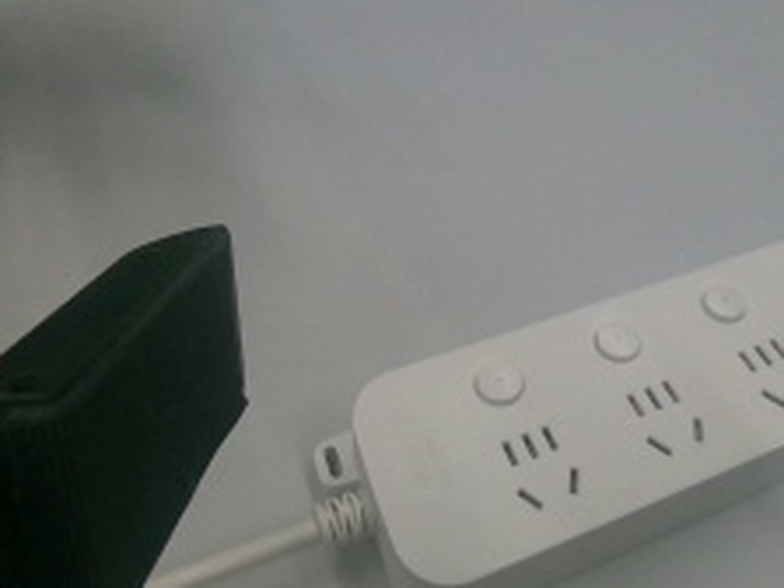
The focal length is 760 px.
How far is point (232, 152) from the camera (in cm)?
35.0
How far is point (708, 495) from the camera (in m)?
0.228
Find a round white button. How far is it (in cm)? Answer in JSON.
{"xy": [498, 379], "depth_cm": 23.5}
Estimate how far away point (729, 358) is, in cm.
24.7
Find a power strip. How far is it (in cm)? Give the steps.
Position in the image: (558, 439)
Edge pixels: (599, 306), (672, 525)
Size in pixels = √((672 − 599)² + (525 − 306)²) = 231 px
True size ≈ 7.1 cm
Distance = focal length × true size ÷ size in pixels = 760 × 7.1 ÷ 231 = 23.4 cm
